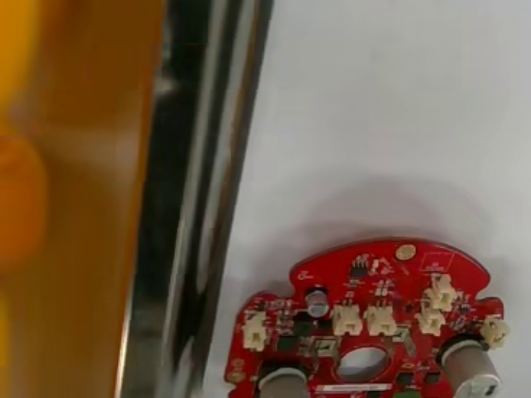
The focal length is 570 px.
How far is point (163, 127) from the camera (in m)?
0.127
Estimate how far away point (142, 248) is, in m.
0.136
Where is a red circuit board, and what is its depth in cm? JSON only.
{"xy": [403, 276], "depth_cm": 17.4}
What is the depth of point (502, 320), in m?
0.194
